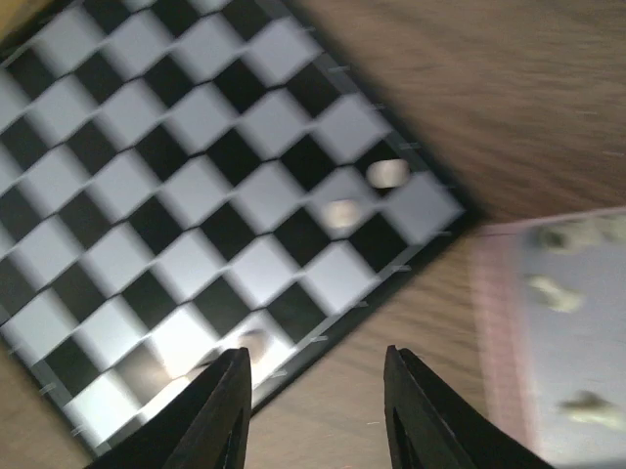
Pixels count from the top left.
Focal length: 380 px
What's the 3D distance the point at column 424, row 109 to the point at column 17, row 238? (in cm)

Approximately 26.9 cm

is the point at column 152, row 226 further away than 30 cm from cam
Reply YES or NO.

NO

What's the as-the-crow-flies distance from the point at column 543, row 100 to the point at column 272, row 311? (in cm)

Approximately 21.5 cm

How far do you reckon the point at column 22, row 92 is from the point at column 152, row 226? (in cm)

Approximately 12.1 cm

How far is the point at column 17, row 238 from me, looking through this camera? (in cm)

Approximately 23.5 cm

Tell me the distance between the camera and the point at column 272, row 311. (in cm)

Approximately 22.5 cm

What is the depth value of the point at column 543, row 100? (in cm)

Approximately 24.0 cm

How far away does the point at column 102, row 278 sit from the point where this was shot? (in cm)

Approximately 23.1 cm

